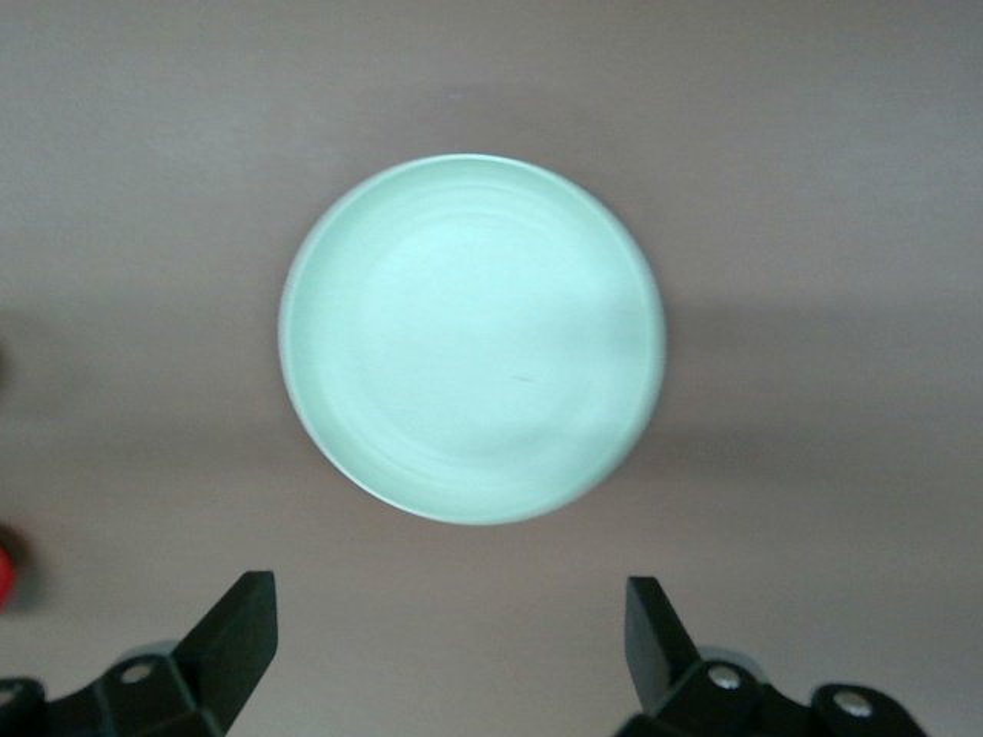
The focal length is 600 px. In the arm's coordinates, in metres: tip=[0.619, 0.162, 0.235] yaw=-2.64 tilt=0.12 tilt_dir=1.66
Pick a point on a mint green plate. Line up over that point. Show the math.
Mint green plate: pixel (472, 346)
Where the gripper would land: (491, 384)
Gap right in the picture ~ -0.012 m
Gap up in the picture ~ 0.026 m
Picture right, in the arm's axes = (cos(yaw), sin(yaw)) = (cos(-2.64), sin(-2.64)) = (-0.877, -0.481)
Picture up, in the arm's axes = (-sin(yaw), cos(yaw)) = (0.481, -0.877)
Move = gap right * picture right + gap up * picture up = -0.012 * (-0.877, -0.481) + 0.026 * (0.481, -0.877) = (0.023, -0.017) m
New position = tip + move = (0.619, 0.162) + (0.023, -0.017) = (0.642, 0.145) m
Distance to move = sqrt(0.023**2 + (-0.017)**2) = 0.029 m
Lined up before moving (within 0.02 m)? 0.029 >= 0.02, so no
